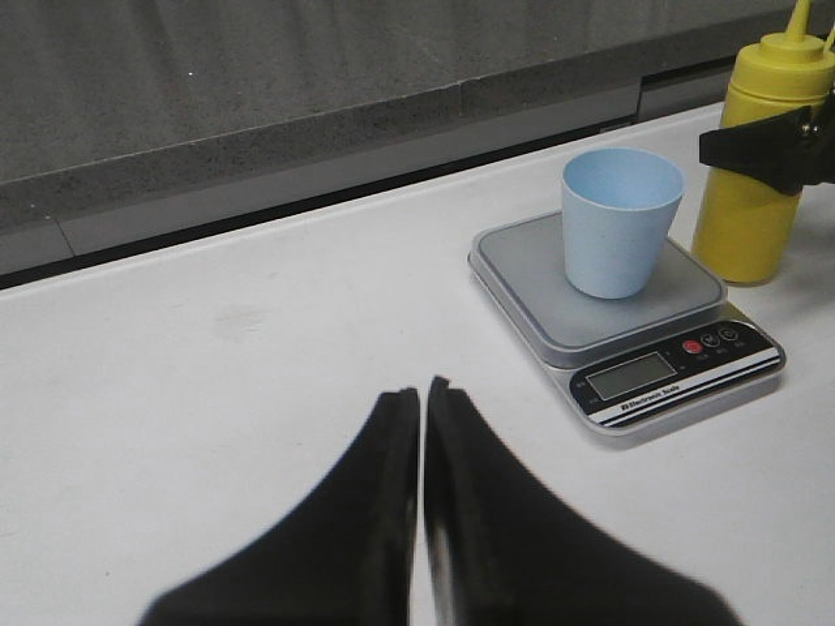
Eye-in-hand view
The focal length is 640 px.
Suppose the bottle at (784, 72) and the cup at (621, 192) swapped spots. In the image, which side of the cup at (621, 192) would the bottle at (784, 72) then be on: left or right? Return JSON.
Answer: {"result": "left"}
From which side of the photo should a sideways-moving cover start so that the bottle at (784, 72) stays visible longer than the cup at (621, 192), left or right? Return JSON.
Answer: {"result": "left"}
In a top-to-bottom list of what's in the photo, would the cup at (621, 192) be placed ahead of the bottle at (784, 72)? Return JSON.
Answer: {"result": "no"}
